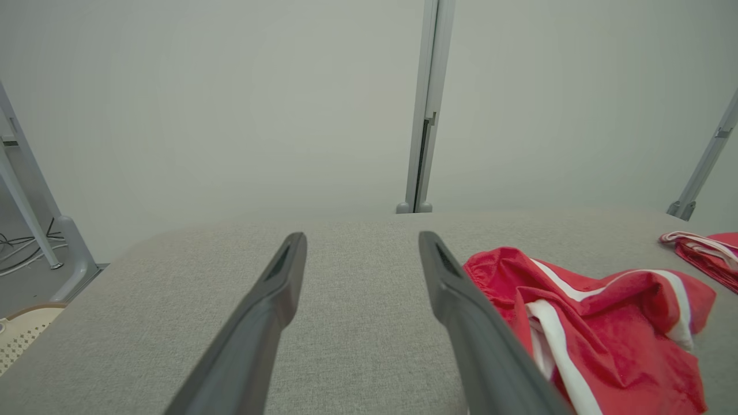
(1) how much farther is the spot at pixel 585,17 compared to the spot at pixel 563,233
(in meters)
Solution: ~0.206 metres
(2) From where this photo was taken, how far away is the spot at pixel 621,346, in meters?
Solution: ~0.225 metres
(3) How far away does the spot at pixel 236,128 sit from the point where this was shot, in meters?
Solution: ~0.703 metres
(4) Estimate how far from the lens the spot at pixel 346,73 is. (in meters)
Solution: ~0.674 metres
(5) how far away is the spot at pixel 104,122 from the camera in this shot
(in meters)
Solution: ~0.653 metres
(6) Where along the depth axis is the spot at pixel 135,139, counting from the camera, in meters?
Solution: ~0.683 metres
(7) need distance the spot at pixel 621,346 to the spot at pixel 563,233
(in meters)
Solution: ~0.270 metres
